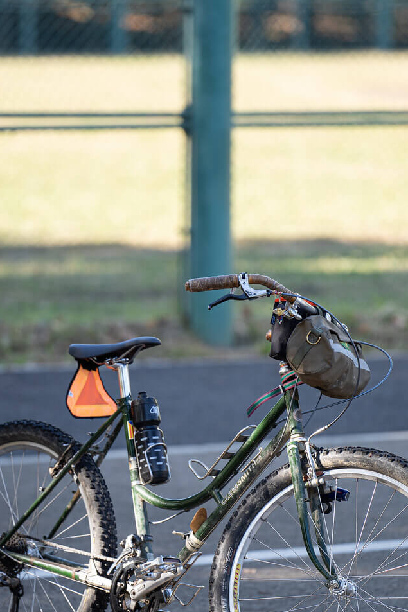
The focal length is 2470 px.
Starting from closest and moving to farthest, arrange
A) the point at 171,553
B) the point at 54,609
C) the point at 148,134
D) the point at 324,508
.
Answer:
1. the point at 324,508
2. the point at 54,609
3. the point at 171,553
4. the point at 148,134

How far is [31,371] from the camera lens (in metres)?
17.4

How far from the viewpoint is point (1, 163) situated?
45.6 metres

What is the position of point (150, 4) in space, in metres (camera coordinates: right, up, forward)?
(-0.73, 4.14, 33.93)

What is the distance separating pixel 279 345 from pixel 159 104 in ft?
157

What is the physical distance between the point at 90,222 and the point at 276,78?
2527 cm

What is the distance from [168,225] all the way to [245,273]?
27.0 metres

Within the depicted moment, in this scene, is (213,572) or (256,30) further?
(256,30)

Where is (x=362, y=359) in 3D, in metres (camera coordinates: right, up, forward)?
(0.48, -0.16, 7.46)

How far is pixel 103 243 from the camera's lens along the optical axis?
1202 inches

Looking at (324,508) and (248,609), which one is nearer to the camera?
(324,508)

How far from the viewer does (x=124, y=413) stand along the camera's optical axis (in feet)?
26.5

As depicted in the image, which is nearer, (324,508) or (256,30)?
(324,508)

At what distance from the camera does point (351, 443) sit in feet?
45.8

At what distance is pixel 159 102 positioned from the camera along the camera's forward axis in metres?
56.0

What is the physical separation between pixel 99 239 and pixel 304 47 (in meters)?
16.6

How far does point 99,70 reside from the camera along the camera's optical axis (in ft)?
152

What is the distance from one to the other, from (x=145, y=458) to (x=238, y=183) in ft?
114

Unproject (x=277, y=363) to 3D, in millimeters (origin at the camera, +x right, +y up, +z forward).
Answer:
(507, -396, 17105)

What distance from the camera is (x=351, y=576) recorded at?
328 inches

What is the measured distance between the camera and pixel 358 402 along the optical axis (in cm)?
1610

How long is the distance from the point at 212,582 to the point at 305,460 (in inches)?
20.5

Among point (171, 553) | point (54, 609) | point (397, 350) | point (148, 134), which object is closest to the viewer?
point (54, 609)
